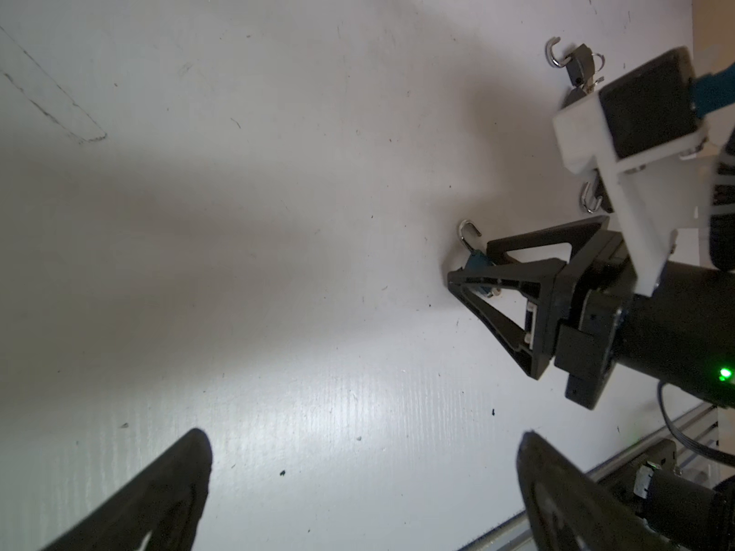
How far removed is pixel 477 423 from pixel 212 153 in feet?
0.844

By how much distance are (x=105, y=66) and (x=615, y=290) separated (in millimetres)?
251

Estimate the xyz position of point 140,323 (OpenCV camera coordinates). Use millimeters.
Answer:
(-106, 21, 143)

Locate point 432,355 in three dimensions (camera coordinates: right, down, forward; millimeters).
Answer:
(47, 55, 227)

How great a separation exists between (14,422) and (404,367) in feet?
0.630

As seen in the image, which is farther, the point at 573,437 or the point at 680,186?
the point at 573,437

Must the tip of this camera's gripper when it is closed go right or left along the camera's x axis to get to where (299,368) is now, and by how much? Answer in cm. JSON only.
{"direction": "left", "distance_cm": 3.8}

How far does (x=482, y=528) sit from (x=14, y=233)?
0.338m

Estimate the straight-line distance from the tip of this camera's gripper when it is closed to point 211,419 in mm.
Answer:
102

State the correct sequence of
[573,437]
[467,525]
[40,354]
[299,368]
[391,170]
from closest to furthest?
1. [40,354]
2. [299,368]
3. [391,170]
4. [467,525]
5. [573,437]

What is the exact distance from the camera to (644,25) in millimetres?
418

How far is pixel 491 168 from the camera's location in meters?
0.263

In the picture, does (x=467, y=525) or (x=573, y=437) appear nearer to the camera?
(x=467, y=525)

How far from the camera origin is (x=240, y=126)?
166mm

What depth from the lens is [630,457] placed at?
0.367m

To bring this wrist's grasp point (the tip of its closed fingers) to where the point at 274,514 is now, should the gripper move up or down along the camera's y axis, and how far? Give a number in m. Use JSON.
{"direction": "down", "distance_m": 0.073}

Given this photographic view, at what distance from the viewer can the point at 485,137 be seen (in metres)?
0.260

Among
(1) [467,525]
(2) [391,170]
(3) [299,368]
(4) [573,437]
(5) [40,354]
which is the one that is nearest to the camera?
(5) [40,354]

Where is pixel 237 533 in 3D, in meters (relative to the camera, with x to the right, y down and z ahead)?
(-0.069, 0.127, 0.161)

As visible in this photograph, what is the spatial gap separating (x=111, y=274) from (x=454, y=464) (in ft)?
0.812

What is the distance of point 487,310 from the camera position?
0.674 feet

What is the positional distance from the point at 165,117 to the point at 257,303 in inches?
3.80

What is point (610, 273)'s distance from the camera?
0.153 m

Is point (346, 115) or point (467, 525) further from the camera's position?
point (467, 525)

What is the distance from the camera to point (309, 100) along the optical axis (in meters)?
0.185

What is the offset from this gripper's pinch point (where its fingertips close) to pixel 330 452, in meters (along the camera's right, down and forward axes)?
(-0.021, 0.050, 0.093)

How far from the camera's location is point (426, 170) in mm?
228
